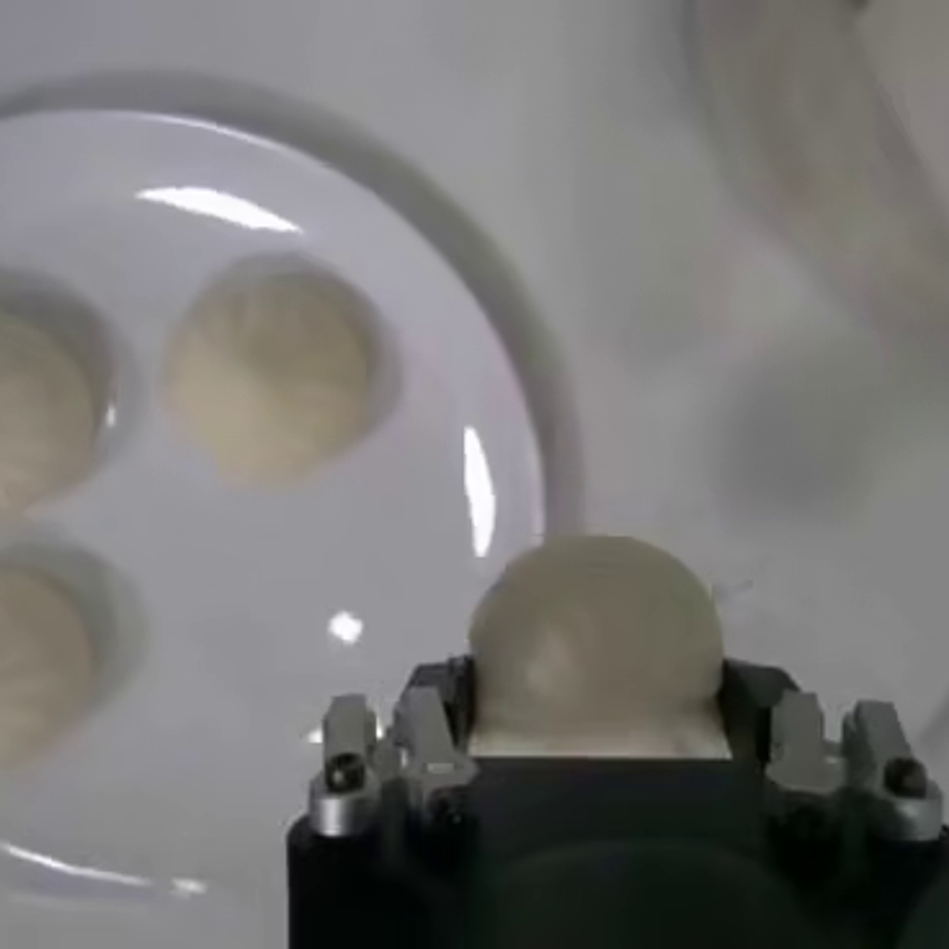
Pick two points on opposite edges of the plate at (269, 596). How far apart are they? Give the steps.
Real size ≈ 32.6 cm
Edges: (132, 114), (132, 896)
Apparent size = 896 - 114 = 782 px
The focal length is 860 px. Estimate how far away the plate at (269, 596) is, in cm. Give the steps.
Depth = focal length * real size / apparent size = 860 * 32.6 / 782 = 35.9 cm
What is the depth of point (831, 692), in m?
0.448
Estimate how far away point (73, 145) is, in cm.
31.6
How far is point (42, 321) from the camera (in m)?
0.333
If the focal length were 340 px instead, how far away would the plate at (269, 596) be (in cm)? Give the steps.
Depth = focal length * real size / apparent size = 340 * 32.6 / 782 = 14.2 cm
